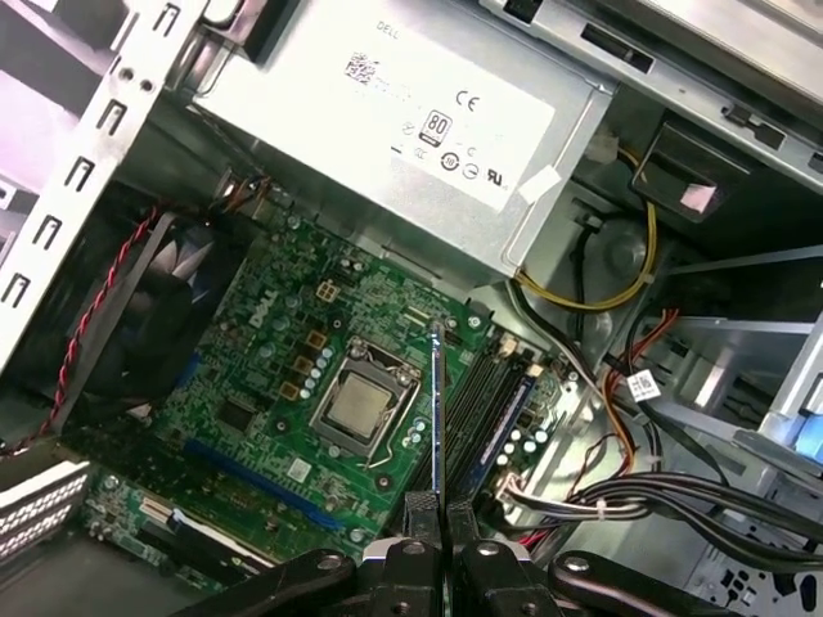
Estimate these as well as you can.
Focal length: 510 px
Q1. If I drew a straight line from the green motherboard at pixel 289,444 to the cpu socket at pixel 373,388, how long would it be, in centimeters?
A1. The cpu socket at pixel 373,388 lies at a distance from the green motherboard at pixel 289,444 of about 6.5 cm.

Q2. Guess how far the cpu socket at pixel 373,388 is from the lens. Give it in centimeters.
A2. The distance from the camera to the cpu socket at pixel 373,388 is 32.0 cm.

Q3. How far should the jaws open to grab the cpu socket at pixel 373,388, in centimeters?
A3. The cpu socket at pixel 373,388 has a width of 4.8 cm.

